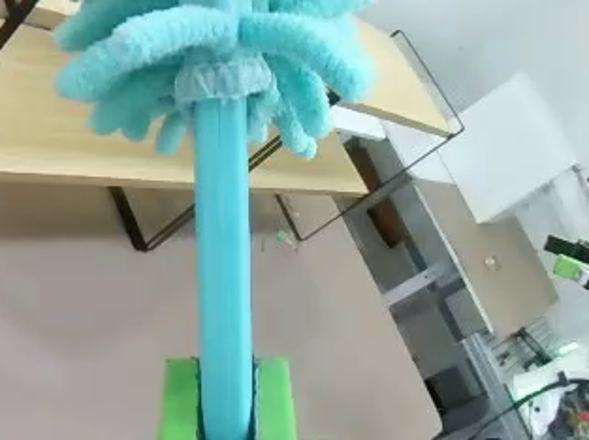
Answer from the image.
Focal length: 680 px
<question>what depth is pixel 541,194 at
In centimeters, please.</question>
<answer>252.2 cm</answer>
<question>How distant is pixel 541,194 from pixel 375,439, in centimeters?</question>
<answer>171.3 cm</answer>
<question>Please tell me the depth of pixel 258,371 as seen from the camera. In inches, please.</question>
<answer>5.6 in</answer>
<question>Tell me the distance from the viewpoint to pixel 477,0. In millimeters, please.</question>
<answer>3345 mm</answer>
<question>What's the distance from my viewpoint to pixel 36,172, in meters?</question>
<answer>0.581 m</answer>
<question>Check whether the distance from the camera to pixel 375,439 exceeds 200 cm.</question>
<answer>No</answer>
